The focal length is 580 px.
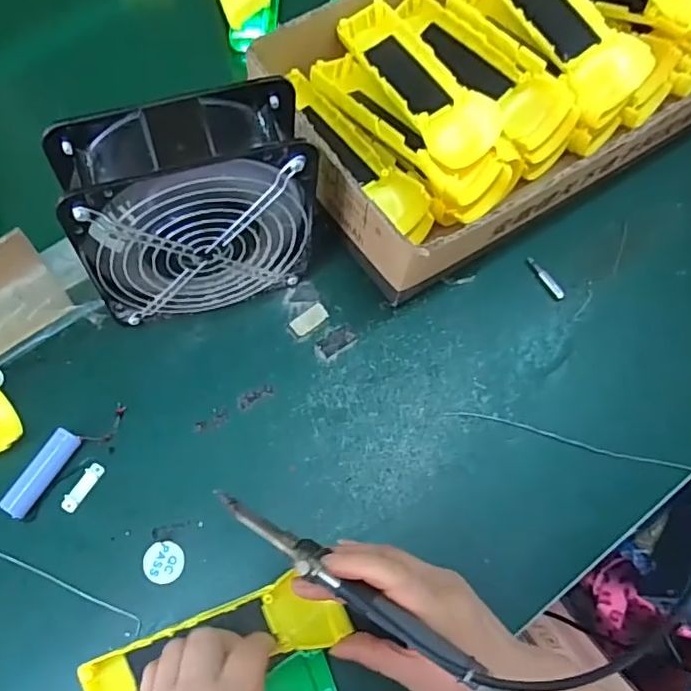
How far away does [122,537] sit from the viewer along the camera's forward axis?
0.374 m

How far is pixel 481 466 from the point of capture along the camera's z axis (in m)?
0.427

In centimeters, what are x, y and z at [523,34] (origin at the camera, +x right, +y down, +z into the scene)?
(13.9, -24.6, 53.3)

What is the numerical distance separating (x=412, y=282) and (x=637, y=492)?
22.5cm

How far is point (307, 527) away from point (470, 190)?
27.2cm

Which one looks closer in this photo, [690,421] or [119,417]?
[119,417]

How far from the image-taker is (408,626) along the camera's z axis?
0.290 m

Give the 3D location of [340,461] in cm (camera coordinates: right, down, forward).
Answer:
(-0.6, 8.6, 41.3)

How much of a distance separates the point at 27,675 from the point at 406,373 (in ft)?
1.090

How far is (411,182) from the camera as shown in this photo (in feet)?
1.490

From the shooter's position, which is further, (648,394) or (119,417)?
(648,394)

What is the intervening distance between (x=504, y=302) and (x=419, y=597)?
262mm

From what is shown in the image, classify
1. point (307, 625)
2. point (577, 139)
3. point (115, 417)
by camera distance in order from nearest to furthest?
point (307, 625) < point (115, 417) < point (577, 139)

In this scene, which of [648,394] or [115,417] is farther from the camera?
[648,394]

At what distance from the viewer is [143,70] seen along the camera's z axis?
796 millimetres

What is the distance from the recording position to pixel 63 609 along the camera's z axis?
1.143 ft

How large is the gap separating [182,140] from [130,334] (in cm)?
16.9

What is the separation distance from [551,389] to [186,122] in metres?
0.316

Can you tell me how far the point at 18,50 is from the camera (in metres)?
0.692

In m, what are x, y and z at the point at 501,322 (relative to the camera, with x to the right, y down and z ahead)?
(0.117, -0.013, 0.477)

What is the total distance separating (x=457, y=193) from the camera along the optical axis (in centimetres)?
43.9

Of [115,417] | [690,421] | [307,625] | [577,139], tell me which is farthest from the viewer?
[577,139]

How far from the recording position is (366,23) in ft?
1.694
